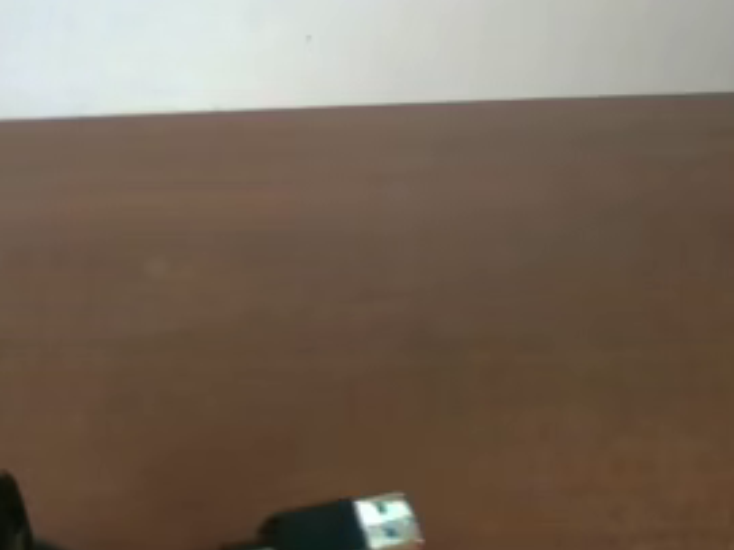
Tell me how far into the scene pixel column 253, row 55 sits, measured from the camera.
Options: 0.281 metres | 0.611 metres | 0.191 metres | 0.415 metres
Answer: 0.611 metres
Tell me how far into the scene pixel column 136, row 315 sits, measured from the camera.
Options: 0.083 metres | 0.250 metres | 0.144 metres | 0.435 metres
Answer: 0.435 metres
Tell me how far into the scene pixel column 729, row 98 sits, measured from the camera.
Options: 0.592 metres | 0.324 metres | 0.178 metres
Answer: 0.592 metres
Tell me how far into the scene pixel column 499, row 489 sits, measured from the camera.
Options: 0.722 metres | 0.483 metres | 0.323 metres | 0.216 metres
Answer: 0.323 metres
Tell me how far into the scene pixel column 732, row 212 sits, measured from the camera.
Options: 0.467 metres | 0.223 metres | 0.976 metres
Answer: 0.467 metres
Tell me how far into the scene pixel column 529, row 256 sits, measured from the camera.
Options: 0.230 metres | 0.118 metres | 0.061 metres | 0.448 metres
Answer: 0.448 metres
